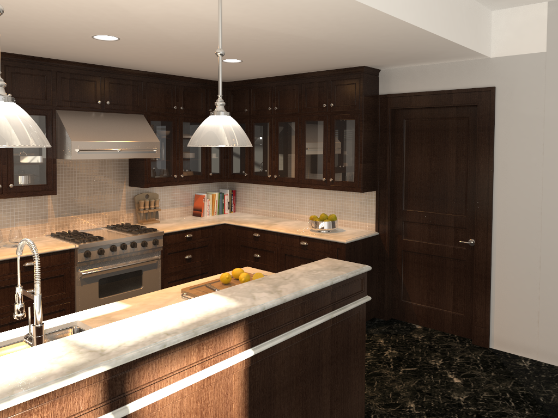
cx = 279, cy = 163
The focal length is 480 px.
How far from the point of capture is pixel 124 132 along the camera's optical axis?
4759 millimetres

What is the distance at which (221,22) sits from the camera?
2.31 metres

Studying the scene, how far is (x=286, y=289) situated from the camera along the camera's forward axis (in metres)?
2.41

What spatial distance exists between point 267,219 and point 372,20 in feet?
10.8

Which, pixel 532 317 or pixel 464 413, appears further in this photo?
pixel 532 317

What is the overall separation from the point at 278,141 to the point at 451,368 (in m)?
2.86

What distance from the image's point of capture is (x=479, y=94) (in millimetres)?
4308

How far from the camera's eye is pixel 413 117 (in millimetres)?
4818

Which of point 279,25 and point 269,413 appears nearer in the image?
point 269,413

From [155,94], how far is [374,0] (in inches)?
125

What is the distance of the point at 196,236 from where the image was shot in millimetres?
5361

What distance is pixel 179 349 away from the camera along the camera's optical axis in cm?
185

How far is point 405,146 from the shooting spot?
16.1ft

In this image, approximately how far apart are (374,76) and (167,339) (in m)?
3.73

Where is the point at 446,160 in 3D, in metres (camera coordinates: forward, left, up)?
(4.63, -1.61, 0.03)

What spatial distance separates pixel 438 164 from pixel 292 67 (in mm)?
1722

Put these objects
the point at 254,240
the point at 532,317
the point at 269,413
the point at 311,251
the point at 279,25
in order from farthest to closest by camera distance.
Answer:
the point at 254,240, the point at 311,251, the point at 532,317, the point at 279,25, the point at 269,413

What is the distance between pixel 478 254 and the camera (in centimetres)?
436

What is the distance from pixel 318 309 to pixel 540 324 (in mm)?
2558

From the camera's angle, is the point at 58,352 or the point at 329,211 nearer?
the point at 58,352

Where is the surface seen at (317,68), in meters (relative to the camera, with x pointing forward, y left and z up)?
(4.89, -0.39, 0.97)

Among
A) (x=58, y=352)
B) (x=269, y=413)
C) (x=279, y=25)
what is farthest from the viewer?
(x=279, y=25)

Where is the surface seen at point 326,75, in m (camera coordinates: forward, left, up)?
(5.04, -0.50, 0.92)
